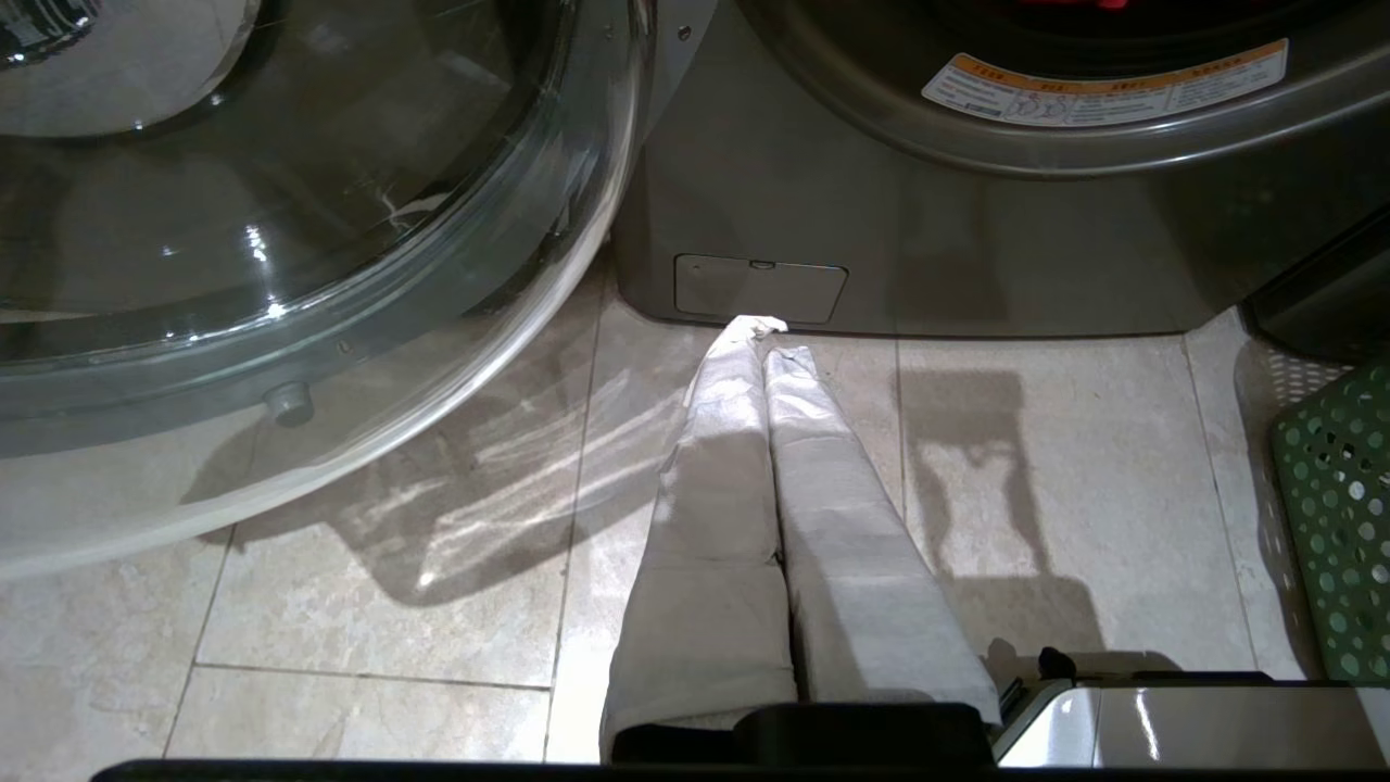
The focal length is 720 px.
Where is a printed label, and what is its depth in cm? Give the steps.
Location: (972, 88)
Edge pixels: (922, 94), (1281, 79)
Apparent span = √((1281 − 922)² + (94 − 79)²) = 359 px
Actual span ≈ 24.5 cm
Depth = focal length × actual span ÷ apparent span = 720 × 24.5 ÷ 359 = 49.1 cm
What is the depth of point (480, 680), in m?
0.666
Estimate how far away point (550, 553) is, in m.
0.713
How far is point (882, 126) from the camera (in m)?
0.508
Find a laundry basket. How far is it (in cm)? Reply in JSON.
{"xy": [1329, 432], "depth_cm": 67.6}
